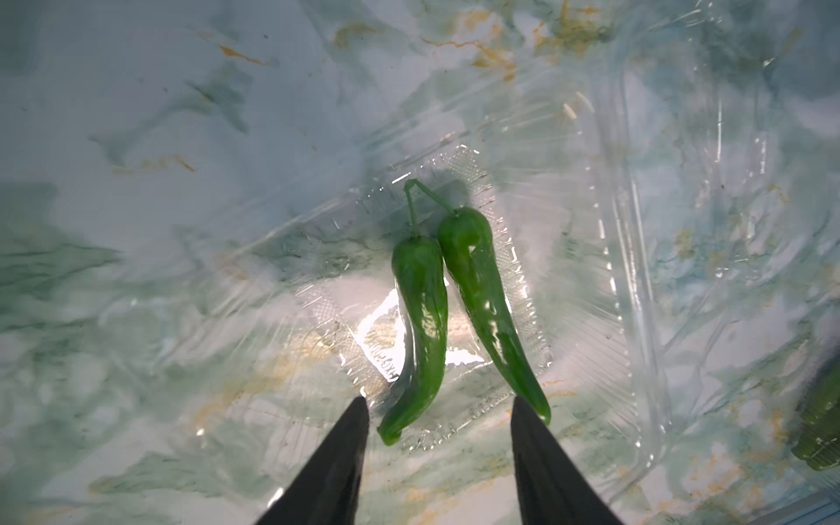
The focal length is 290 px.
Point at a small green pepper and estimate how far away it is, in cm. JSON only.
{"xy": [465, 234], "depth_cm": 12.5}
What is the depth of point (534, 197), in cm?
14.6
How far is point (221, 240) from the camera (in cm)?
11.4
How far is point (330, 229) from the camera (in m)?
0.124
